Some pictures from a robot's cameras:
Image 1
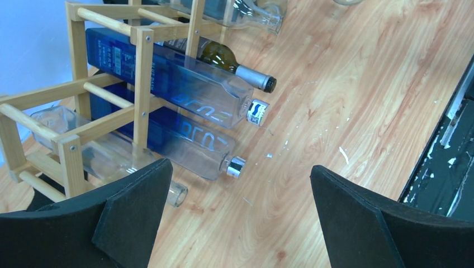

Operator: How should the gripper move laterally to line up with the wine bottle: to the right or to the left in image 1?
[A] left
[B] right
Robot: [A] left
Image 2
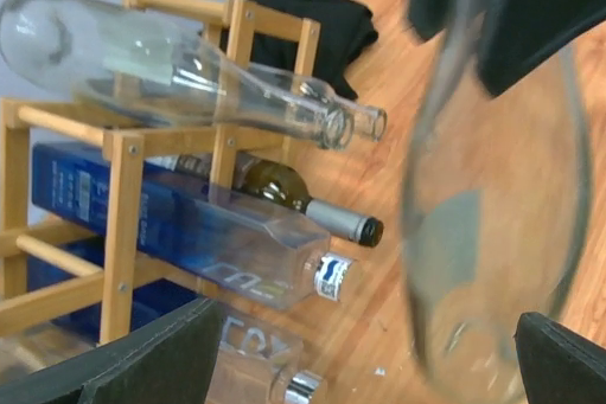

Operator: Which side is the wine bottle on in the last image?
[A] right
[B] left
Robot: [B] left
